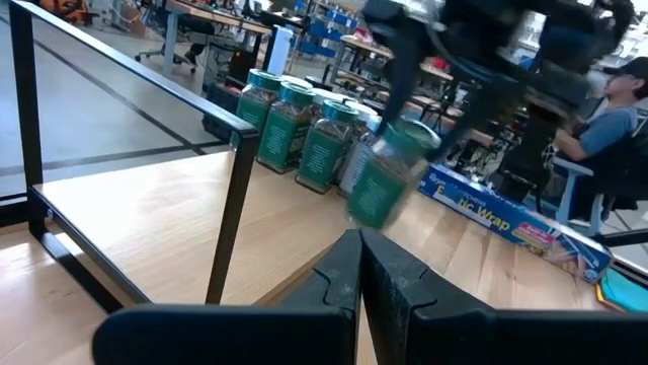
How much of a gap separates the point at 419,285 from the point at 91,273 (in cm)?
29.2

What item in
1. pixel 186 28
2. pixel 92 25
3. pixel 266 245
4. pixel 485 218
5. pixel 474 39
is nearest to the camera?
pixel 474 39

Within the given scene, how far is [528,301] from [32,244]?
55.5 centimetres

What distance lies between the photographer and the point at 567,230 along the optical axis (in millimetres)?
566

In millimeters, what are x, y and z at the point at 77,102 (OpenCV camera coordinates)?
(-1744, -579, 2274)

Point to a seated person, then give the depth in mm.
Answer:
(608, 112), 1807 mm

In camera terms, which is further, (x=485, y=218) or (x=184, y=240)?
(x=485, y=218)

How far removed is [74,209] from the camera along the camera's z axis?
0.255m

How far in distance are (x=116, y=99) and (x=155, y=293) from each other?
2892 millimetres

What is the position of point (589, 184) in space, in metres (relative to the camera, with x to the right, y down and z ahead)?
(1.566, -0.010, 1.928)

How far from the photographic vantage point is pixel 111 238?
0.801 ft

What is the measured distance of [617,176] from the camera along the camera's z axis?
1.845m

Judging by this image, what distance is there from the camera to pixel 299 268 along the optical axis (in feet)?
0.963

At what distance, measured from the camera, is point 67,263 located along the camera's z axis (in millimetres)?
264

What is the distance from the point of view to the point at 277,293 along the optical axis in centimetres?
26.9

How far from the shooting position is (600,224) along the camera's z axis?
1.895m

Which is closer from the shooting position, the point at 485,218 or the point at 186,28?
the point at 485,218

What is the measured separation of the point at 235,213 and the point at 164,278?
0.432ft
